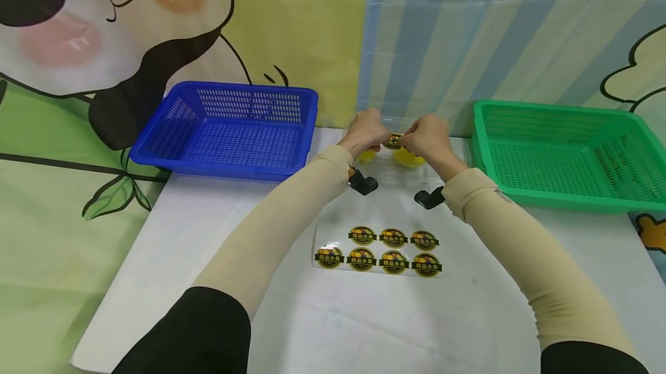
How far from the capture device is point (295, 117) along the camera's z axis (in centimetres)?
67.5

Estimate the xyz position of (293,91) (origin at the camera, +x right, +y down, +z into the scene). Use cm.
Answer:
(-9.4, -25.2, 62.4)

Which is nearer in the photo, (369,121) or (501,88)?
(369,121)

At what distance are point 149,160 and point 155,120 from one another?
0.329ft

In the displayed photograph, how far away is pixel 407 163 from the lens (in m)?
0.60

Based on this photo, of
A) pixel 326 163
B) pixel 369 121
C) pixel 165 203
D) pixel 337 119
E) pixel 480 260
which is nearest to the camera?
pixel 326 163

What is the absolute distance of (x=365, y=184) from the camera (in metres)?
0.42

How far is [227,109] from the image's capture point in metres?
0.68

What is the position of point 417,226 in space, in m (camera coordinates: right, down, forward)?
(0.170, 0.088, 0.540)

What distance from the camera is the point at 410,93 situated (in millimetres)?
565

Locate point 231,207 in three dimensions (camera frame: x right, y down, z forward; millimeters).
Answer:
(-217, 48, 571)

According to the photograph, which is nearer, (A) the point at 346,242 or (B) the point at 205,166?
(A) the point at 346,242

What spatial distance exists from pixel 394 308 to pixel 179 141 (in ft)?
1.99

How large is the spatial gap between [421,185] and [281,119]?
38.9cm

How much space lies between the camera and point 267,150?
2.105 ft

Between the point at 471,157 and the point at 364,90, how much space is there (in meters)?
0.31

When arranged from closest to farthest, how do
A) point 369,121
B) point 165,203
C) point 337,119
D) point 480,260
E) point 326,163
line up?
point 326,163 → point 369,121 → point 480,260 → point 165,203 → point 337,119

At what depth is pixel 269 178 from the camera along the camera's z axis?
1.973 ft

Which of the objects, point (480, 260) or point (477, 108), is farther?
point (477, 108)

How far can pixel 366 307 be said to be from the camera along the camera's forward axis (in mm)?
465

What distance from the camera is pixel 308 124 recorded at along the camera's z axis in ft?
1.86

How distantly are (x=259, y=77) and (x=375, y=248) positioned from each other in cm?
48.7

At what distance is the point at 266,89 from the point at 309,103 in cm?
11.6
